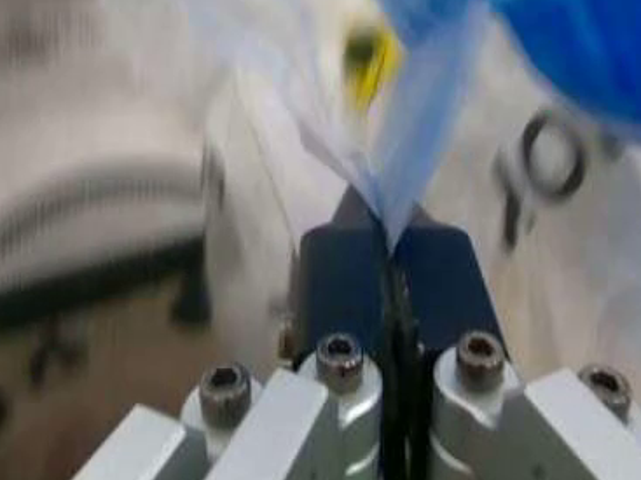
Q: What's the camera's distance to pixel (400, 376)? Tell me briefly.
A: Seen from the camera, pixel (400, 376) lies at a depth of 99 mm.
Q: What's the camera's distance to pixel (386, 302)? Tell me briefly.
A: Seen from the camera, pixel (386, 302) lies at a depth of 104 mm.
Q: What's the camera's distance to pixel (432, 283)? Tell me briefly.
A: Seen from the camera, pixel (432, 283) lies at a depth of 107 mm.
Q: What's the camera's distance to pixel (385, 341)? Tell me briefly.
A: Seen from the camera, pixel (385, 341) lies at a depth of 98 mm.
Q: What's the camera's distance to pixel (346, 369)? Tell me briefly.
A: Seen from the camera, pixel (346, 369) lies at a depth of 86 mm.
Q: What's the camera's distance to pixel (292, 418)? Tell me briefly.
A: Seen from the camera, pixel (292, 418) lies at a depth of 75 mm.
